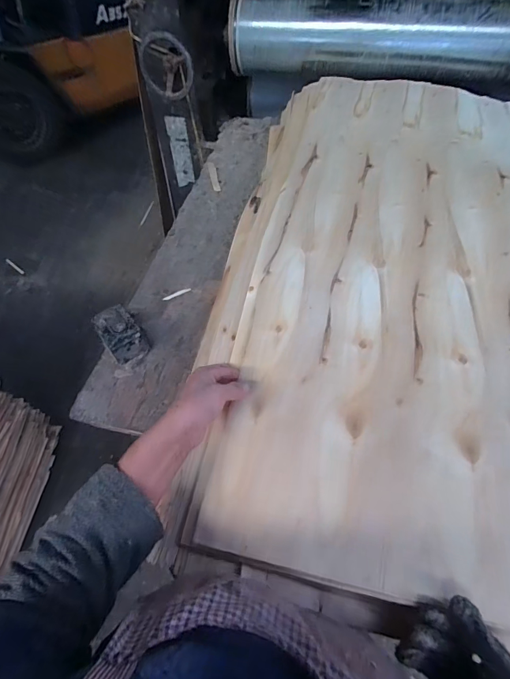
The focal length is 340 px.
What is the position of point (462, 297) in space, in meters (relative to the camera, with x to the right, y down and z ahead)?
(0.326, -0.066, 0.532)

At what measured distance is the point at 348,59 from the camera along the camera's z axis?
1036 millimetres

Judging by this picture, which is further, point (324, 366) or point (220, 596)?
point (324, 366)

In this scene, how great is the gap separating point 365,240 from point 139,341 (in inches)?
18.63

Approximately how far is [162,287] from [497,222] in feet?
2.291

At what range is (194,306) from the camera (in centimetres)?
77.4

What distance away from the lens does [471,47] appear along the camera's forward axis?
3.175 ft

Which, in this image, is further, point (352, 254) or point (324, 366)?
point (352, 254)

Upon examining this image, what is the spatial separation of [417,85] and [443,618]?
116.7cm

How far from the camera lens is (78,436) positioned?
137.0 cm

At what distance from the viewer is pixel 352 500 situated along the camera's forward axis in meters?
0.384

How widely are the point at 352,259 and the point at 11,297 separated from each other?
1.881m

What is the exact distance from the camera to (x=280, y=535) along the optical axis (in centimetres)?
36.7

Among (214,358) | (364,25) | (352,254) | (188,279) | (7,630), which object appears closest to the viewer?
(7,630)

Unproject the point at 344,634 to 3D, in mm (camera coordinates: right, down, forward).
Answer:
(77, 256, 294)

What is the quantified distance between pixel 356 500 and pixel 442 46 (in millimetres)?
1268

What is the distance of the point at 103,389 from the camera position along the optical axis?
664 millimetres

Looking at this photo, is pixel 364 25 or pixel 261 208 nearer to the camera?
pixel 261 208

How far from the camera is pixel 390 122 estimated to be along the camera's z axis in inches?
33.47

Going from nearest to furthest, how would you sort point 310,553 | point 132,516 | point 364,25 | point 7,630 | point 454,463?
point 7,630 < point 132,516 < point 310,553 < point 454,463 < point 364,25

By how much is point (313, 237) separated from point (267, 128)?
785 millimetres

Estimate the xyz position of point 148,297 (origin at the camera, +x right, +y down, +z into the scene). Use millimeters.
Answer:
(-248, -99, 790)

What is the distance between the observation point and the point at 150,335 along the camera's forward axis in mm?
730
